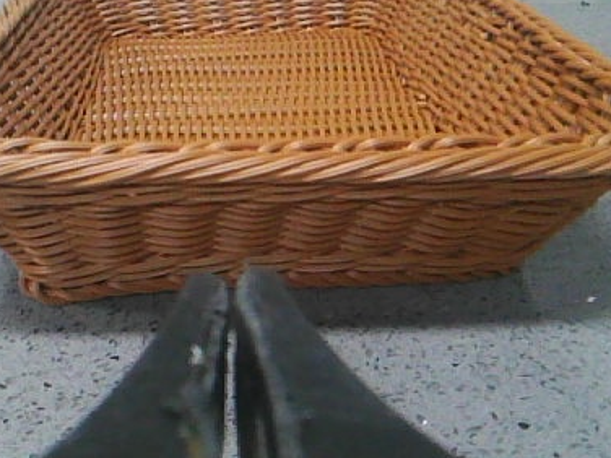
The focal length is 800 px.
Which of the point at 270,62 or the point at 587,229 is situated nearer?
the point at 587,229

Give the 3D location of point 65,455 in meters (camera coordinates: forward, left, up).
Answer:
(0.066, 0.019, -0.018)

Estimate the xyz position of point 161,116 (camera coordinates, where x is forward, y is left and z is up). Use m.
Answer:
(0.384, 0.070, 0.055)

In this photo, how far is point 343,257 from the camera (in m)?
0.268

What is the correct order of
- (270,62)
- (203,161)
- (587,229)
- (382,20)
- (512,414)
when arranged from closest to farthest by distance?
(203,161) → (512,414) → (587,229) → (270,62) → (382,20)

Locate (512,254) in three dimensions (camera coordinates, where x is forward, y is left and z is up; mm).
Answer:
(279, -68, -8)

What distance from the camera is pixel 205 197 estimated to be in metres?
0.228

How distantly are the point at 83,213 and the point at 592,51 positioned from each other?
0.197m

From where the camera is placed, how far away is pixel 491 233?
0.263m

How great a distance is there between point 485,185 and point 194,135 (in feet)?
0.566

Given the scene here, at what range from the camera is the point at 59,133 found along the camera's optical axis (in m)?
0.348

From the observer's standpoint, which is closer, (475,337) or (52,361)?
(52,361)

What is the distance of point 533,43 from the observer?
0.333 m

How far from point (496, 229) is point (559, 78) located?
82 millimetres

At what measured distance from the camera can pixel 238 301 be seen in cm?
10.1

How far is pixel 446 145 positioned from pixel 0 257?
0.554ft

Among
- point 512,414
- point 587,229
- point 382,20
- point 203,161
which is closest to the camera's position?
point 203,161

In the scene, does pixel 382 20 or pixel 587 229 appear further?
pixel 382 20

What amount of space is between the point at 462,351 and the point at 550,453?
4.2 cm

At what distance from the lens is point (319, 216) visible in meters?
0.247

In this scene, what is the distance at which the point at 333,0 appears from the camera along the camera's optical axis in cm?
51.5

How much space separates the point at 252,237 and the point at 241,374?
0.523 ft

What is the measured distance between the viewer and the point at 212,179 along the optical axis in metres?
0.217
